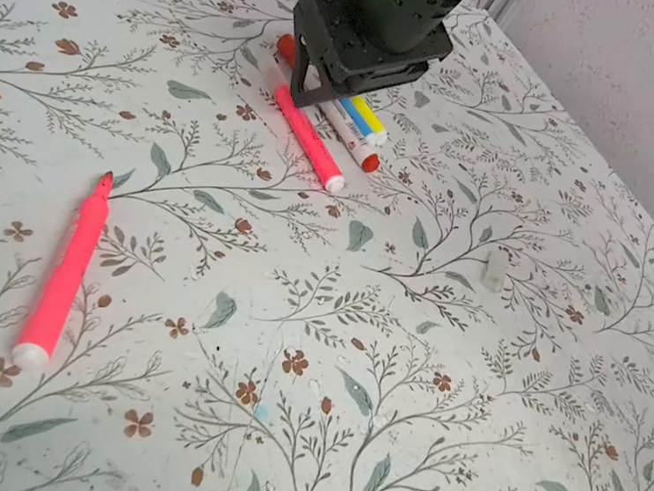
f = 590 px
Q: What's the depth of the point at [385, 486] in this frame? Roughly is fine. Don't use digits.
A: Thirteen inches
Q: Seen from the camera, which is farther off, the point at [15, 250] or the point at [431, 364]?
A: The point at [431, 364]
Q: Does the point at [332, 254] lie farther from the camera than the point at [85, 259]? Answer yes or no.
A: Yes
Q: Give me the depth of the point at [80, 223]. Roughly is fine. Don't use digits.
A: Twelve inches
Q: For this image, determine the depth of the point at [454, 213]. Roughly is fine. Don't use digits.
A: Twenty inches
